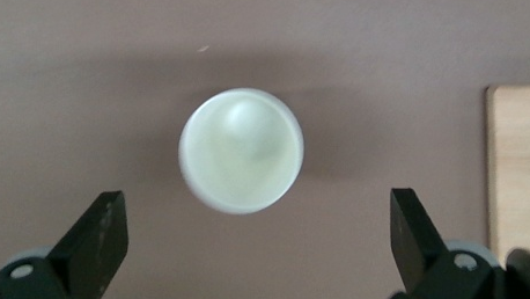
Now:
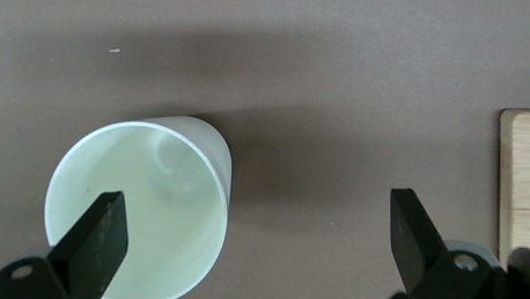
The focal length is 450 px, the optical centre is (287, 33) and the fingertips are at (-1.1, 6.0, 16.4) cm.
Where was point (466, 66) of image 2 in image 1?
[462, 55]
